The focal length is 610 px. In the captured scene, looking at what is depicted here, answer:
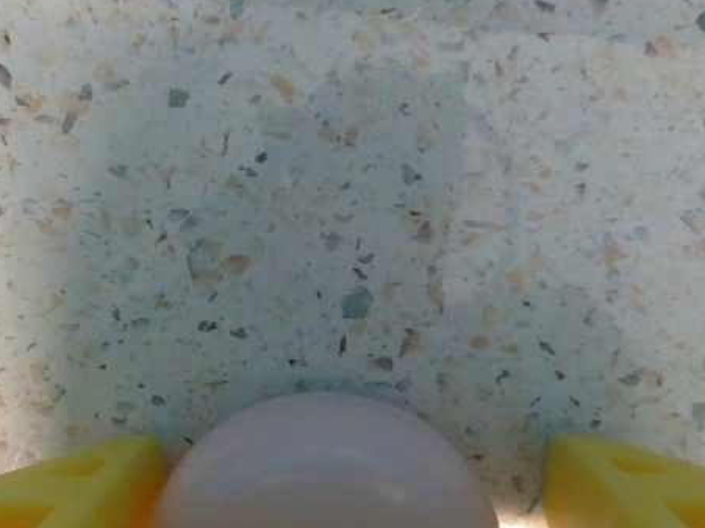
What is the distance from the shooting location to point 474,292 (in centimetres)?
9.0

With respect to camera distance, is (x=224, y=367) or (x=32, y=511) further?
(x=224, y=367)

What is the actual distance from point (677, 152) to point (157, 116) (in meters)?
0.074

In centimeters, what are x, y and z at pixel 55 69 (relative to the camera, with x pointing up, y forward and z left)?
(2.8, 8.5, 4.2)

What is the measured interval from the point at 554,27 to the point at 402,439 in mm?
59

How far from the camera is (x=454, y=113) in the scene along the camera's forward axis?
85 mm

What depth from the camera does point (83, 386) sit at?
0.306 feet

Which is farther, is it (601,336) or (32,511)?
(601,336)

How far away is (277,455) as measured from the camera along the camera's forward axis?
0.247ft

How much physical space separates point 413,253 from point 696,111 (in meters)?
0.044

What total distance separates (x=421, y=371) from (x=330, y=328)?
15 millimetres

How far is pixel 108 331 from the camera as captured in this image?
0.092 metres

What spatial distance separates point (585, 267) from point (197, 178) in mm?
58

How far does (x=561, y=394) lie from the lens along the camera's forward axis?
0.093 metres

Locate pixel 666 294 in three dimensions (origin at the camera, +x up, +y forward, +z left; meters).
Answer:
(-0.004, 0.090, -0.046)

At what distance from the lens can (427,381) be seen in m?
0.093

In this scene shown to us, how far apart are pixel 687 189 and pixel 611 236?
0.041 ft

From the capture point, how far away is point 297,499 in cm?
7.4

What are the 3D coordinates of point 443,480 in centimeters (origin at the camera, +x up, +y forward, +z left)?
(-2.6, 7.6, -1.1)

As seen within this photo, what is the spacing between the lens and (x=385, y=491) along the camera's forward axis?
0.073 metres
